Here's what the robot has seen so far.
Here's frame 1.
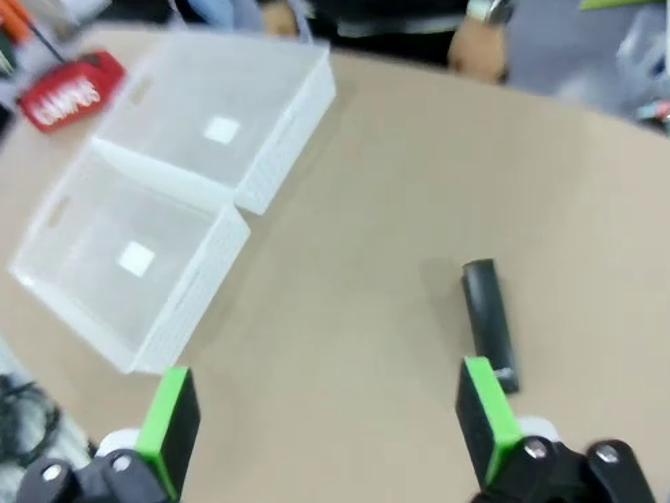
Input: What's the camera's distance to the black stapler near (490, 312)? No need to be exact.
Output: about 396 mm
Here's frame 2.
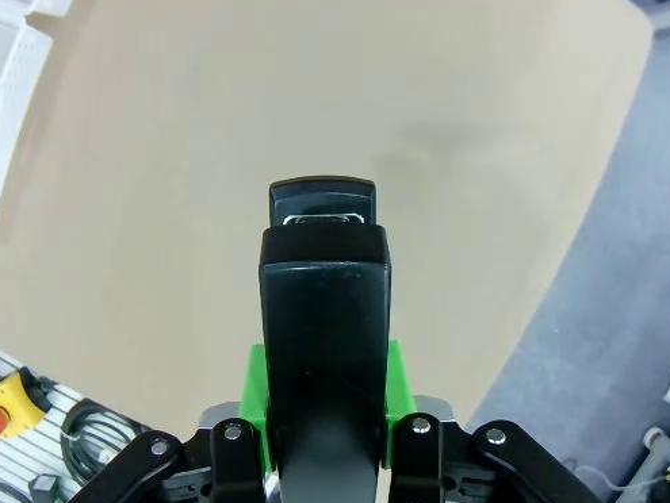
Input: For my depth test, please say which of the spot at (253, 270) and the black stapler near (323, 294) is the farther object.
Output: the spot at (253, 270)
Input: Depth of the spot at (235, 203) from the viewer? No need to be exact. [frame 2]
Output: about 407 mm
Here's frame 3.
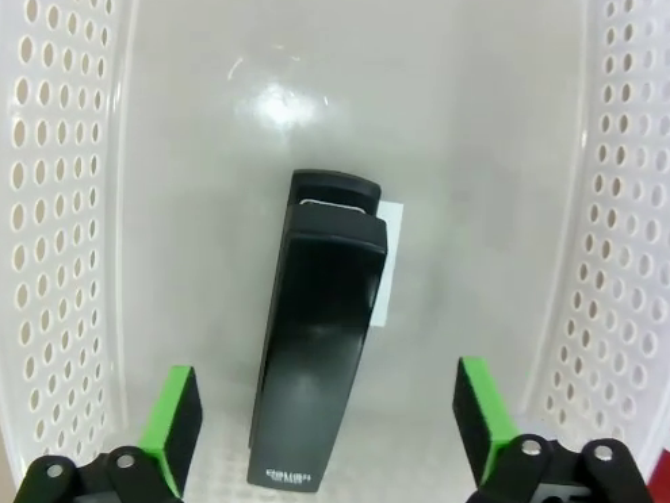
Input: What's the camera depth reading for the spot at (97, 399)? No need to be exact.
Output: about 182 mm
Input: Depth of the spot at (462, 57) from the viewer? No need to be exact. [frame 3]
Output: about 172 mm
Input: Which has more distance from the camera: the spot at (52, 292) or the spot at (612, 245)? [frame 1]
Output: the spot at (52, 292)
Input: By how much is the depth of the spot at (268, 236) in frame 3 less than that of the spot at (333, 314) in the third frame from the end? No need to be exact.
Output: 310 mm
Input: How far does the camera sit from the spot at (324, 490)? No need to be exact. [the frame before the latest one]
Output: about 125 mm
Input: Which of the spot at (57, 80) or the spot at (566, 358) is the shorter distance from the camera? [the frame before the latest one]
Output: the spot at (57, 80)
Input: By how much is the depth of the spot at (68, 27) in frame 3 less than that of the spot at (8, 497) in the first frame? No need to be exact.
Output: 521 mm
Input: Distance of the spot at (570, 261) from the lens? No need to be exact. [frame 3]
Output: about 190 mm
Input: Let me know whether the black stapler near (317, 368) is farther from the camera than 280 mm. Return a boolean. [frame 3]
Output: false
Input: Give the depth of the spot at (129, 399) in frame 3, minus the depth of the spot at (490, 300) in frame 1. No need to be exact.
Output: -200 mm
